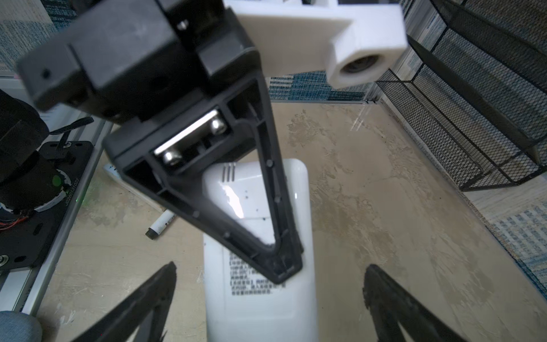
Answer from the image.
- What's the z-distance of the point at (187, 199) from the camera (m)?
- Approximately 0.076 m
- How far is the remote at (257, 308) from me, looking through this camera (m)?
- Approximately 0.087 m
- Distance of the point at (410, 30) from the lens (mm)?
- Approximately 518 mm
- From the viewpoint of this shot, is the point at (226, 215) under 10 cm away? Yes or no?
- Yes
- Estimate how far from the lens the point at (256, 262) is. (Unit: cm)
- Approximately 8.2 cm
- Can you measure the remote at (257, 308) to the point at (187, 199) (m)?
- Approximately 0.056 m
